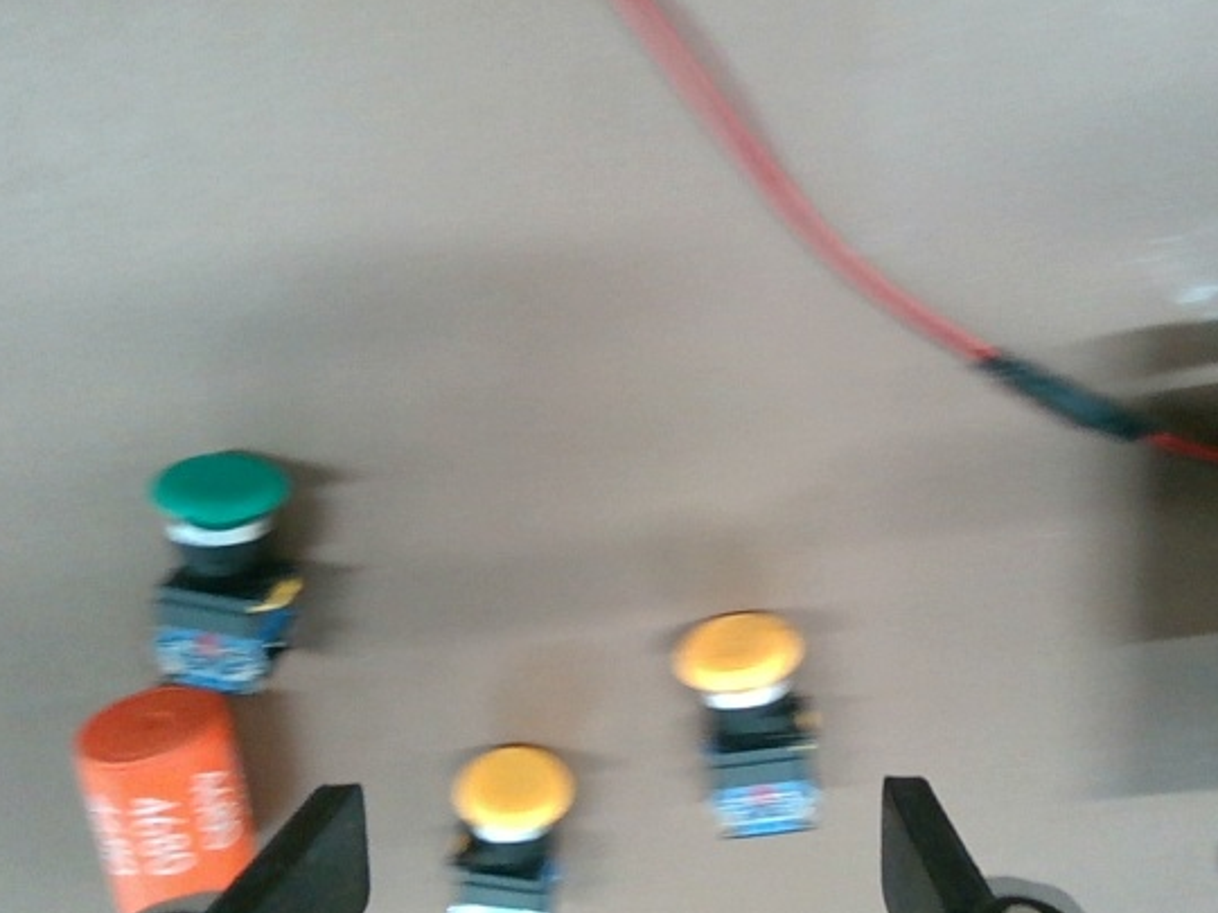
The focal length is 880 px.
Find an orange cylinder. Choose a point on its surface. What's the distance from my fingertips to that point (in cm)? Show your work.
Where the fingertips would meet: at (628, 800), depth ≈ 16.4 cm
Orange cylinder: at (159, 763), depth ≈ 29.9 cm
Ahead = object depth - fingertip depth = 29.9 - 16.4 = 13.5 cm
Right of the fingertips ≈ -17.1 cm
Down from the fingertips ≈ 3.9 cm
Straight-line distance = √(ahead² + right² + down²) = √(13.5² + (-17.1)² + 3.9²) = 22.1 cm
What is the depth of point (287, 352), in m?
0.28
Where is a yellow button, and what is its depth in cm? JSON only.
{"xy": [734, 652], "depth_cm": 29.7}
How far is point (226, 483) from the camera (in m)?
0.28
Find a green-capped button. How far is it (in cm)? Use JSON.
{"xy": [217, 492], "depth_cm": 27.7}
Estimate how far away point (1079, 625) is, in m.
0.31
